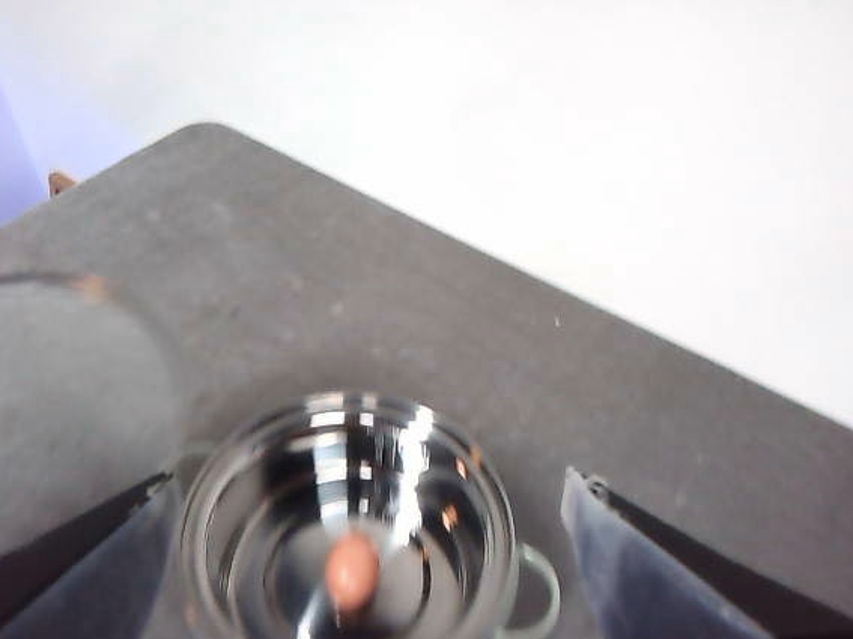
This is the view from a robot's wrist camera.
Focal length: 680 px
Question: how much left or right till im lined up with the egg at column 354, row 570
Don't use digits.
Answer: Two centimetres to the left.

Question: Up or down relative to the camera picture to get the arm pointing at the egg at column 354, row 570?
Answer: Down.

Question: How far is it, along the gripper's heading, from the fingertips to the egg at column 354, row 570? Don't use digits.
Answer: Twenty-nine centimetres.

